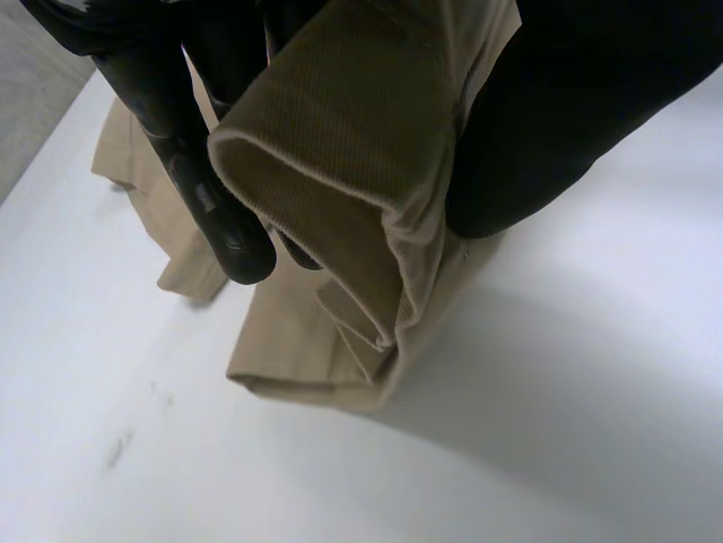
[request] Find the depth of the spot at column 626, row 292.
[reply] 21.4cm.
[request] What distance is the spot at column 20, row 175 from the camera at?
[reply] 66.2cm.
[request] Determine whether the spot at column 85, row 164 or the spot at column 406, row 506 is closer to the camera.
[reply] The spot at column 406, row 506.
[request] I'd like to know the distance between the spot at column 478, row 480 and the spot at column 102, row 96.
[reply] 68.9cm.
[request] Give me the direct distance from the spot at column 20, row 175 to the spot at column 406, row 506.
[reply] 74.5cm.
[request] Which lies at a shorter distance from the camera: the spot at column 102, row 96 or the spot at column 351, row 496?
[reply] The spot at column 351, row 496.
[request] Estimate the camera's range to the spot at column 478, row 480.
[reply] 20.8cm.
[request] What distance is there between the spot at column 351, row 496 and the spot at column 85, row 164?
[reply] 52.5cm.
